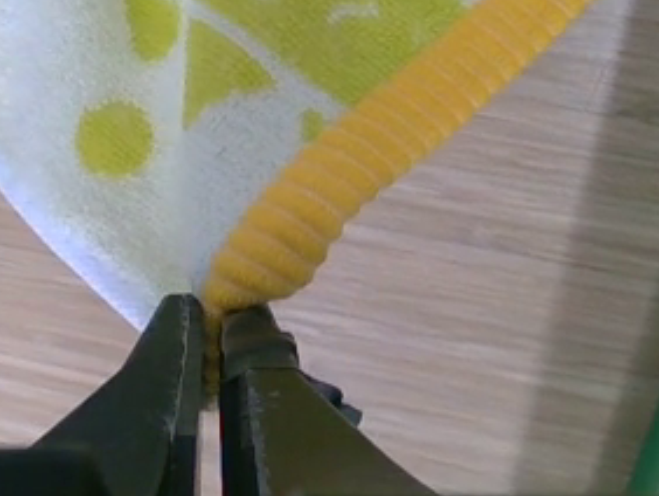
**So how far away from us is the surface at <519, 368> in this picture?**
25.2cm

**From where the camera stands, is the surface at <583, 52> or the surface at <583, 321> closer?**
the surface at <583, 52>

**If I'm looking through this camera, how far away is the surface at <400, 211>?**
23.0cm

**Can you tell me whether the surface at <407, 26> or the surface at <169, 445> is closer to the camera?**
the surface at <169, 445>

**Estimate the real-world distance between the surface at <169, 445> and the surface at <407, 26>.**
12.3cm

